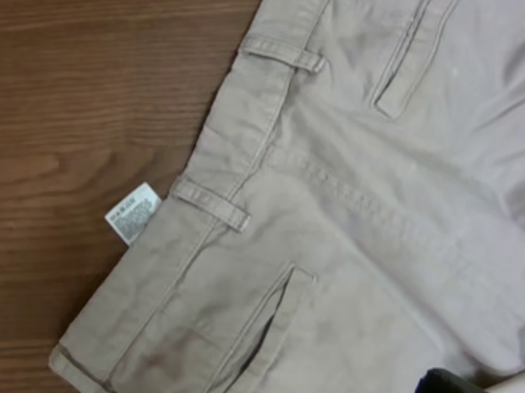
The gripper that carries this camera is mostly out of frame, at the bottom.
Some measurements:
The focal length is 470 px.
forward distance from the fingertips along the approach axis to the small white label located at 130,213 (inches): 8.4
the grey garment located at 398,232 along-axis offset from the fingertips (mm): 208
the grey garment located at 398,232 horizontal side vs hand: right
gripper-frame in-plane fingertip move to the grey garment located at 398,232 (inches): right: 5.4, then down: 2.9
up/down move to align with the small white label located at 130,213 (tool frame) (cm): down: 6.1
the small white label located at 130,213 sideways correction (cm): left: 4.5
